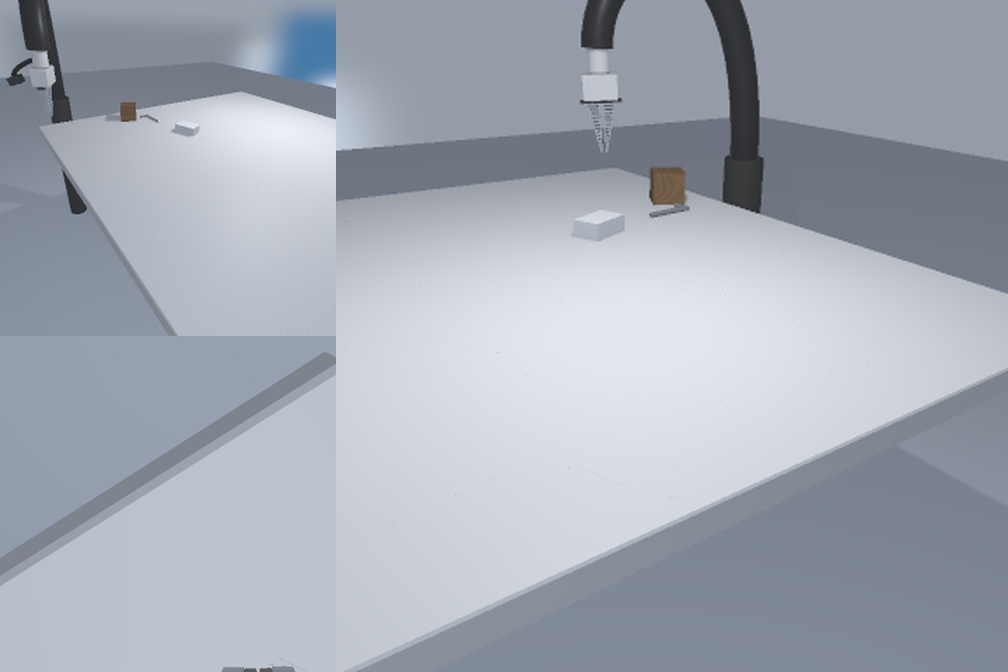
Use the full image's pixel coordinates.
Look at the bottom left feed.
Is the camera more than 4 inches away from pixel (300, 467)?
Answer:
yes
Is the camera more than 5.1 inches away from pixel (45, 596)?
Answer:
yes
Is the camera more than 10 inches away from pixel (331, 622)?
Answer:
no
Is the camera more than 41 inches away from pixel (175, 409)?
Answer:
no
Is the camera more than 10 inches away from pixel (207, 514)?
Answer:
no
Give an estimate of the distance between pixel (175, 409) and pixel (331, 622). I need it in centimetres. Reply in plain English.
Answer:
Pixel (175, 409) and pixel (331, 622) sit about 62.9 centimetres from each other.
